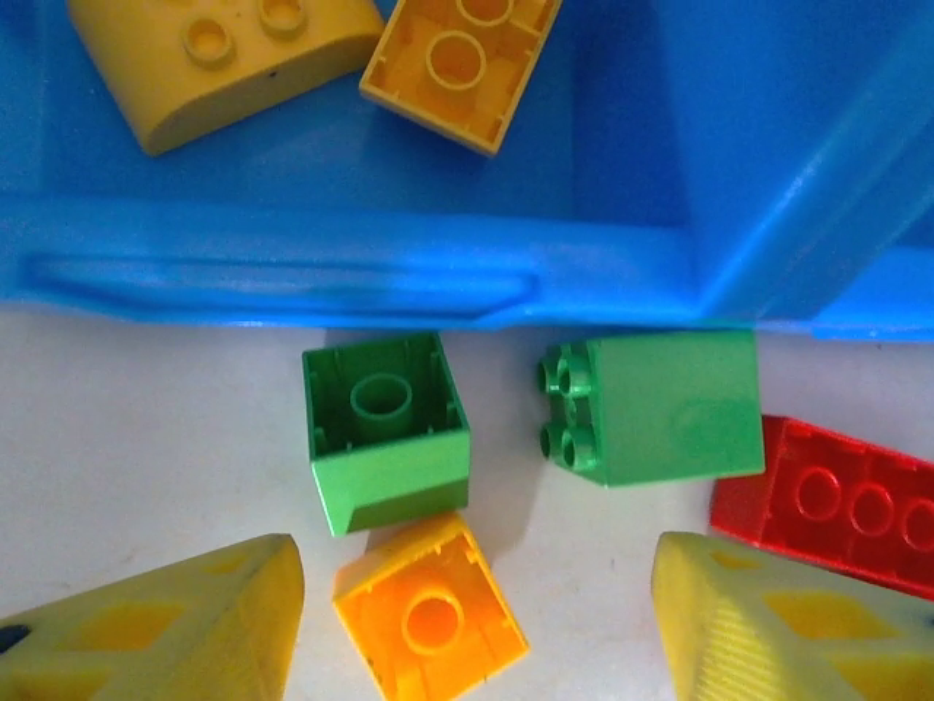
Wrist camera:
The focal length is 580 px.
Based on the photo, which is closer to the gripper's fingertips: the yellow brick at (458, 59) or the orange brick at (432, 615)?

the orange brick

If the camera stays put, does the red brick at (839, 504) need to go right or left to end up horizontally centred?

left

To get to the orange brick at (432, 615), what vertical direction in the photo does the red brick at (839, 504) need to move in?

down

